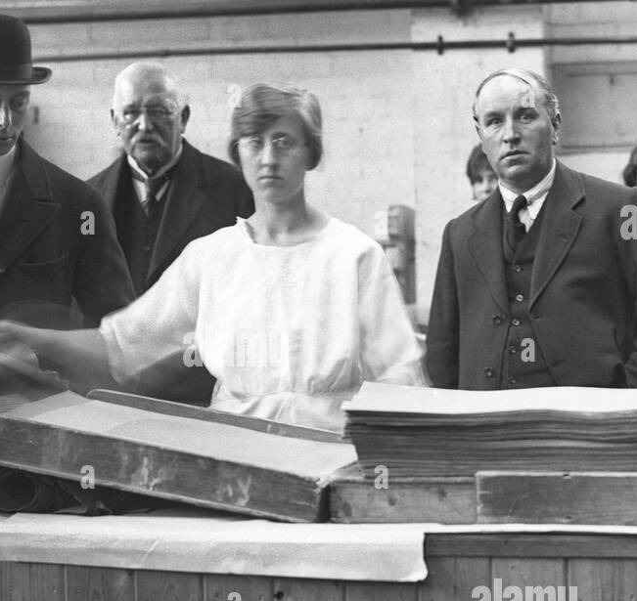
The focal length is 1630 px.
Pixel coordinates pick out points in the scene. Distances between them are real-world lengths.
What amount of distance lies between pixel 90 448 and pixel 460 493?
0.44 meters

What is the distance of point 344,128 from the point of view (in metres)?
6.87

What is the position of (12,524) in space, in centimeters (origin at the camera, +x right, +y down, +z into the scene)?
(-37, 27, 197)

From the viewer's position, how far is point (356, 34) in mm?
6788

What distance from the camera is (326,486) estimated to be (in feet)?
6.33

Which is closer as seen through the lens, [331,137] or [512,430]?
[512,430]

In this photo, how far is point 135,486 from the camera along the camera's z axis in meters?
1.93

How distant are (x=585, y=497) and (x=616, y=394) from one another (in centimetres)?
17

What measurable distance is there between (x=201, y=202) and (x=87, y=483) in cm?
174

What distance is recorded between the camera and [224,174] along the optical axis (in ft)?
12.0

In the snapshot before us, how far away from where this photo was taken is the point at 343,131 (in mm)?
6872

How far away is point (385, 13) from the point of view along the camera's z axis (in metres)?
6.78

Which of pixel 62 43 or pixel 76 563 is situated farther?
pixel 62 43

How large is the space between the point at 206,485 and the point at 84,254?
3.99ft

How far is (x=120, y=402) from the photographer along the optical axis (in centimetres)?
225

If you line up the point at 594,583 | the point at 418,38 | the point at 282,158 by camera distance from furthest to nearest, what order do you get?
the point at 418,38 > the point at 282,158 > the point at 594,583

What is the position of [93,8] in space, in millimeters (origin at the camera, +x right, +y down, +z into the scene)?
(-925, -1200, 6740)

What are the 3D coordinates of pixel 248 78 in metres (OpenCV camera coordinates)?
(-0.30, -0.92, 6.86)

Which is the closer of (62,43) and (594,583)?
(594,583)

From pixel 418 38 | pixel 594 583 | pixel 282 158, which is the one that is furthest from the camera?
pixel 418 38

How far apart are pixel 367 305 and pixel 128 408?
517 millimetres

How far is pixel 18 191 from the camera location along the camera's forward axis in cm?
302

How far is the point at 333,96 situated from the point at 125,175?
3265mm
